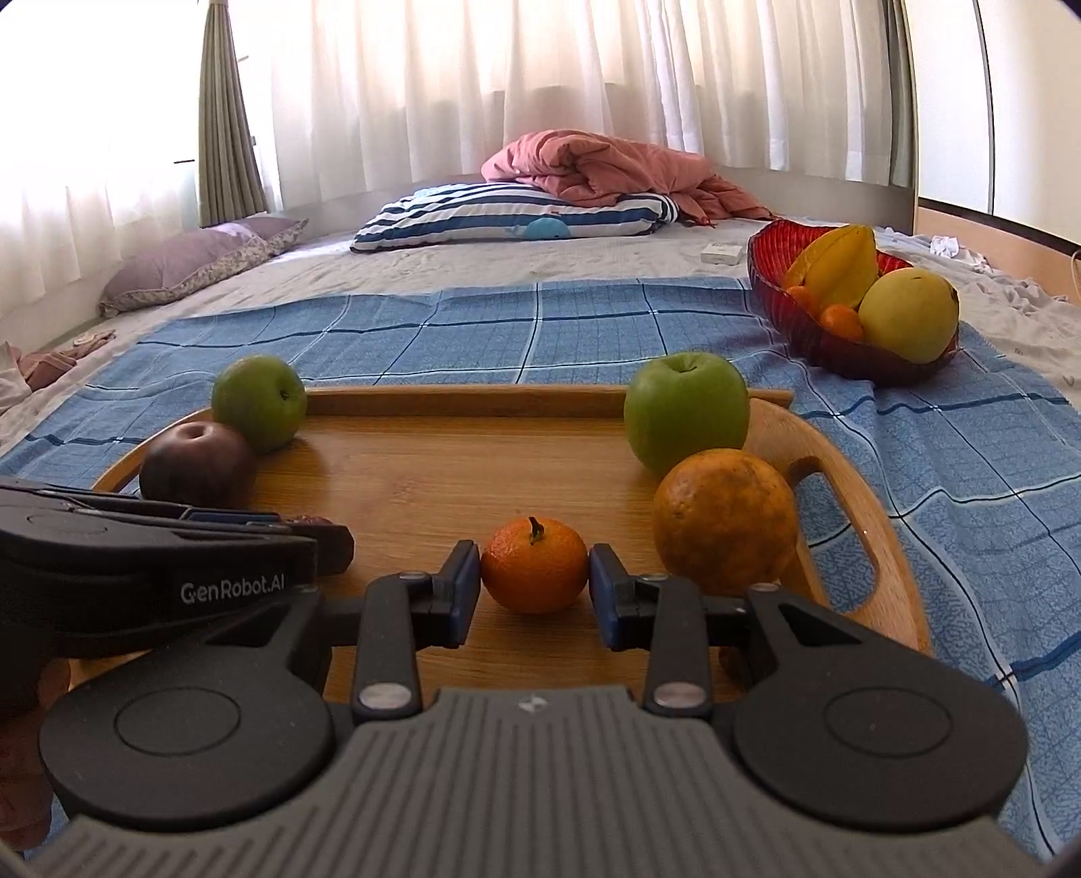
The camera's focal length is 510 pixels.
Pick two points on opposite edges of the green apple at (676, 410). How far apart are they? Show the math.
True size ~ 5.6 cm
Endpoints: (625, 429), (745, 386)
Apparent size = sqrt((745 - 625)**2 + (429 - 386)**2) = 127 px
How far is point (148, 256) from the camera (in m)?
0.976
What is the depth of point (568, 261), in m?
0.733
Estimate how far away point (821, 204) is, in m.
1.323
